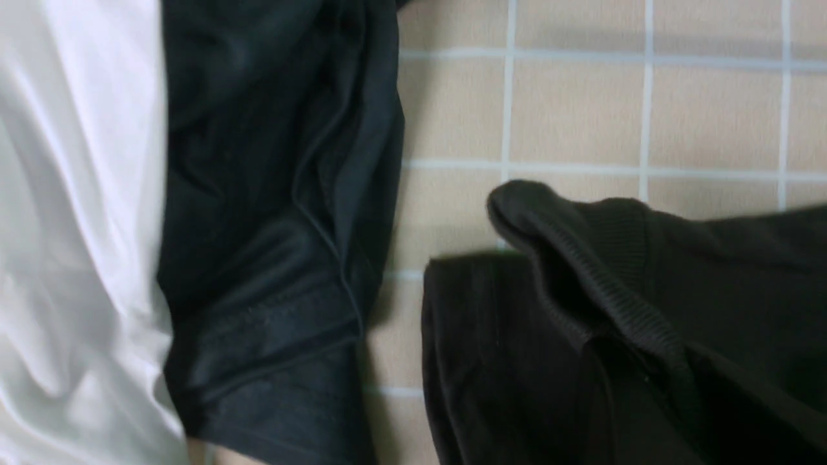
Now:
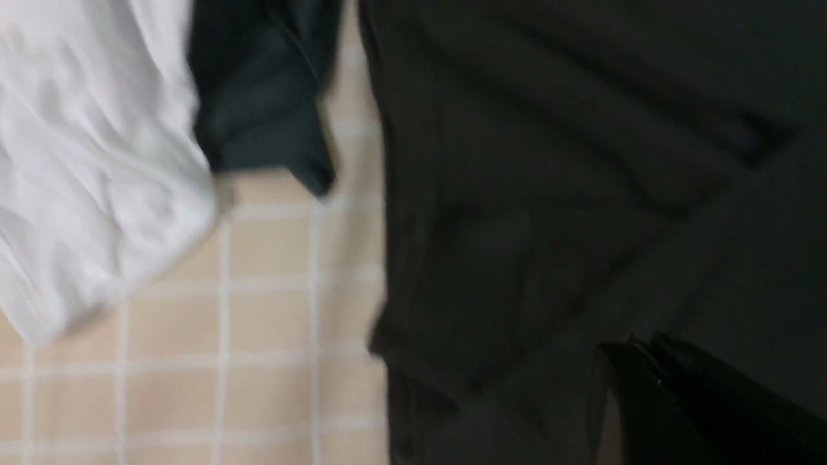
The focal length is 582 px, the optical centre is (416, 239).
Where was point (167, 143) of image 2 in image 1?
[126, 411]
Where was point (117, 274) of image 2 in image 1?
out of view
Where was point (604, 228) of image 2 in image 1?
out of view
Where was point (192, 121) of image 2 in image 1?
[170, 373]
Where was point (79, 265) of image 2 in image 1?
out of view
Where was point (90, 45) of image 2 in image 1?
[8, 288]
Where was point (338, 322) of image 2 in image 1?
out of view
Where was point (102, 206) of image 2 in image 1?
out of view
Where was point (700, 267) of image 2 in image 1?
out of view
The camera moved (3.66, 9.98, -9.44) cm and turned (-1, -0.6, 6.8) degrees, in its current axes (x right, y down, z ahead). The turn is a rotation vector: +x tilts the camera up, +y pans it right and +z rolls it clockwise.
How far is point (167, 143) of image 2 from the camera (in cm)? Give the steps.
In image 1: (126, 411)
Lens distortion: small
Without the rotation = (126, 411) rotated by (1, 0.6, -6.8) degrees = (157, 432)
Parallax in y = 432 − 143 = 289 px
Pixels from centre = 432 − 239 = 193 px
Depth = (focal length × move down − pixels from centre × move ahead) / parallax = (582 × 9.98 − 193 × (-9.44)) / 289 = (5808.36 − (-1821.92)) / 289 = 7630.28 / 289 = 26.4 cm
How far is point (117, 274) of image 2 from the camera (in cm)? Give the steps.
In image 1: out of view, so can't triangulate
Depth ≈ 27.8 cm
